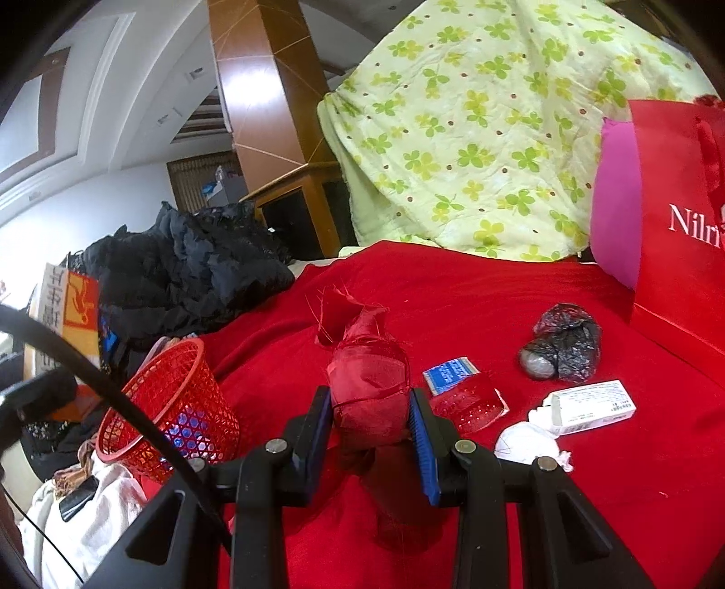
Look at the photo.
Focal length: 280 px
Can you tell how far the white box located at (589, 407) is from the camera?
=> around 0.193 m
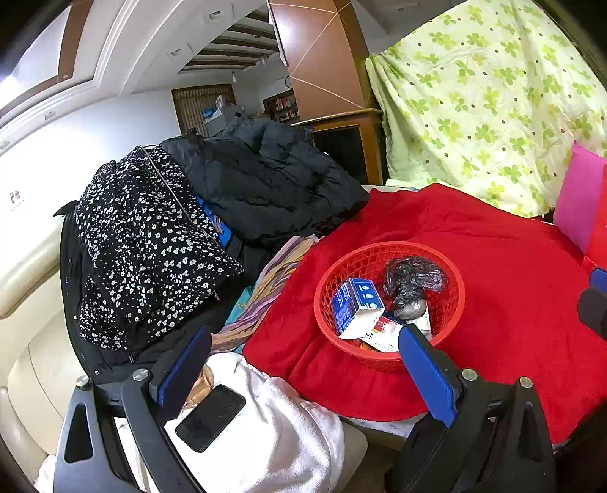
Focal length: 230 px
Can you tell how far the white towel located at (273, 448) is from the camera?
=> around 0.260 m
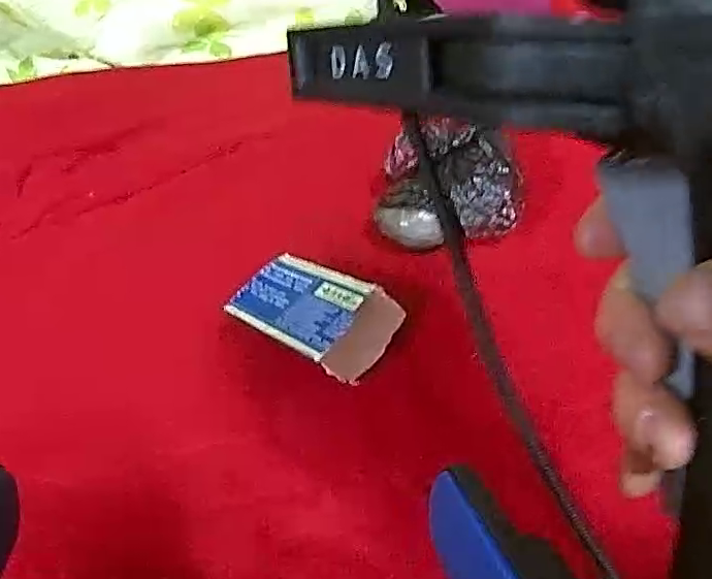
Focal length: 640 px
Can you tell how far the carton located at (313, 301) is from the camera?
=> around 0.362 m
